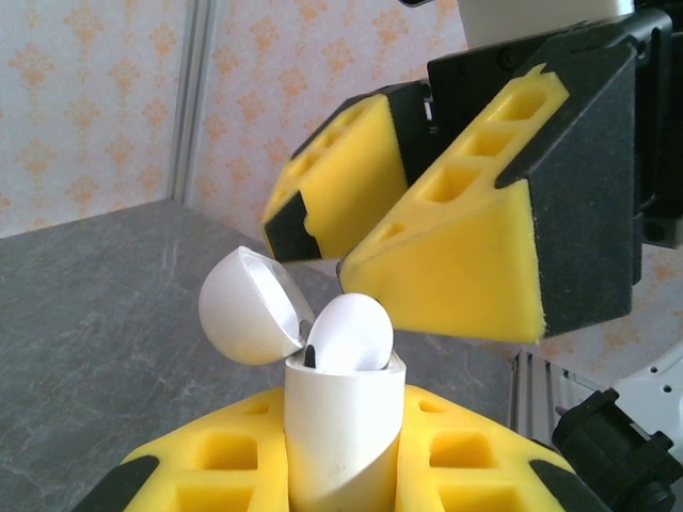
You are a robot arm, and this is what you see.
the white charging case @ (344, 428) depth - 0.064 metres
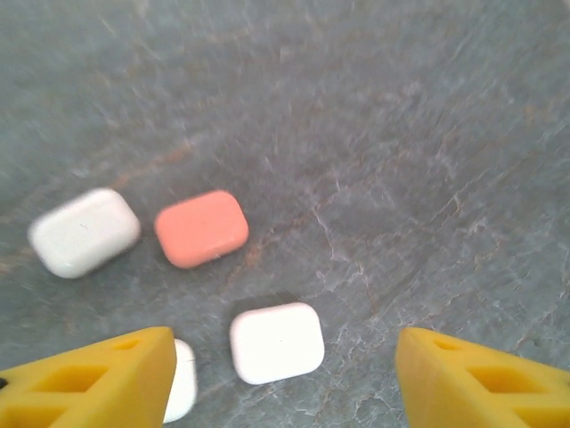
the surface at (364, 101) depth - 0.343 metres
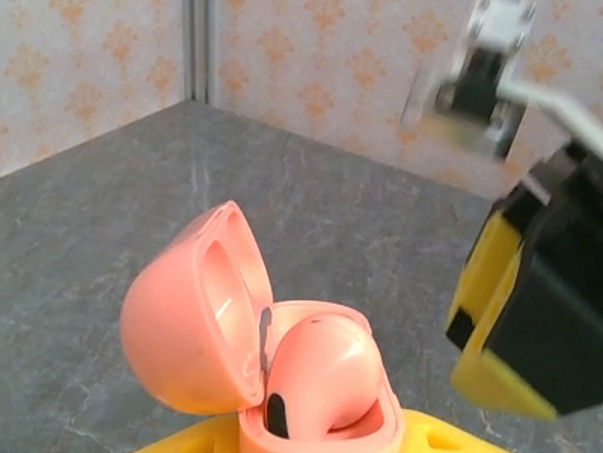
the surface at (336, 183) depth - 0.704 metres
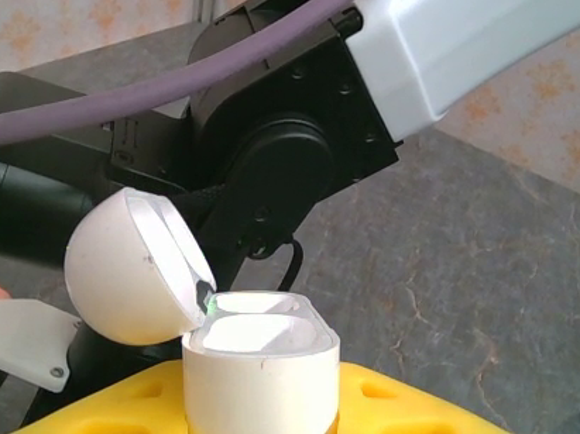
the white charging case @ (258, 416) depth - 0.066 metres
